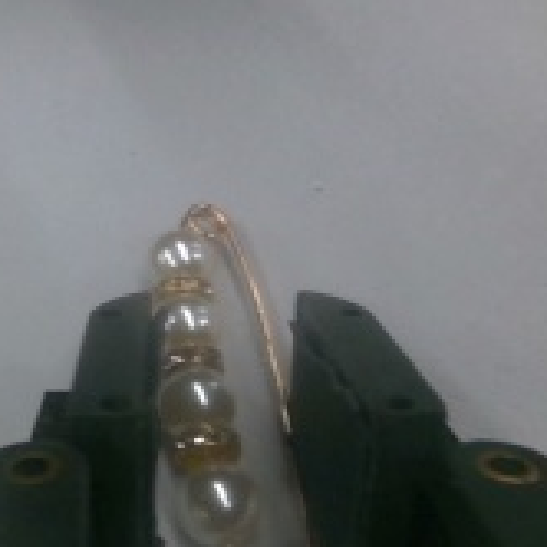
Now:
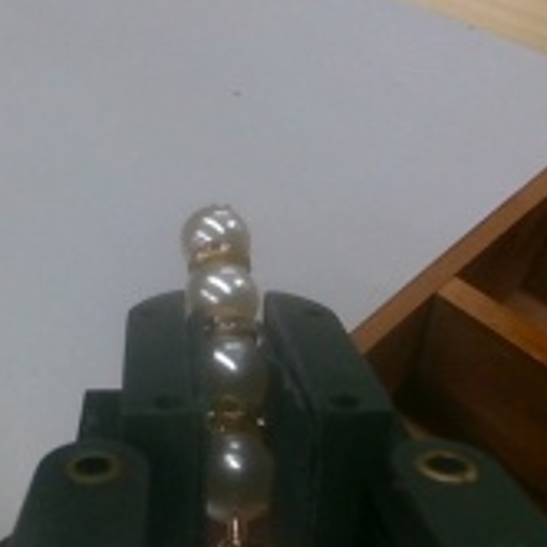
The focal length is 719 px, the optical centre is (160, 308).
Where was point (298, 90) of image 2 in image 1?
out of view
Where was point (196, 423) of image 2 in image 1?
on the gripper
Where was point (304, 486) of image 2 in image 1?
on the gripper
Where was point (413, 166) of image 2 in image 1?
out of view
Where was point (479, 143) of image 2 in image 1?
out of view
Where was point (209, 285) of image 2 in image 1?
moved
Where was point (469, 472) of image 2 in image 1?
on the gripper
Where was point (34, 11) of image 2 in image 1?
out of view
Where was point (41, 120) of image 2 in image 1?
out of view
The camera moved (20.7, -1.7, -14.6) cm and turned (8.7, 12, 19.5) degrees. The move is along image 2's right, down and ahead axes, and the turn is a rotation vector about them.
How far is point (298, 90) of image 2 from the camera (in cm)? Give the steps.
Same point in image 1: out of view, so can't triangulate
Depth by eye ≈ 32.1 cm
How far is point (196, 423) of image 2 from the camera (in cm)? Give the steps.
Same point in image 1: it moves with the camera, so can't triangulate
Depth by eye ≈ 7.5 cm
